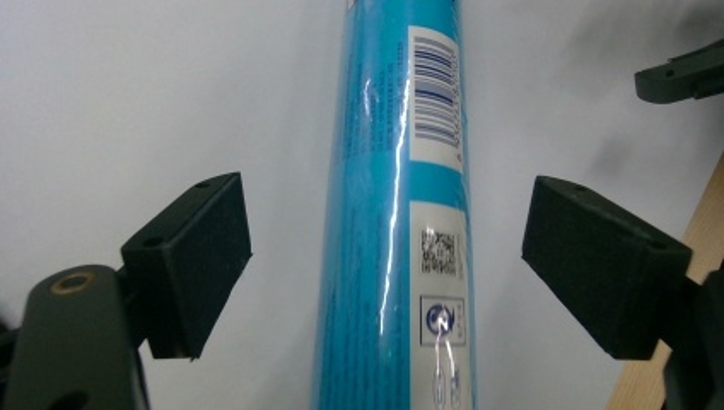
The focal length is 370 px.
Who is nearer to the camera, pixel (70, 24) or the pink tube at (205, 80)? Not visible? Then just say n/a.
n/a
Give me the range from the camera to pixel (2, 117). Round it. Say it as you would aloud.
twenty centimetres
Locate the tube with one point. Not visible? Then just say n/a.
(376, 128)
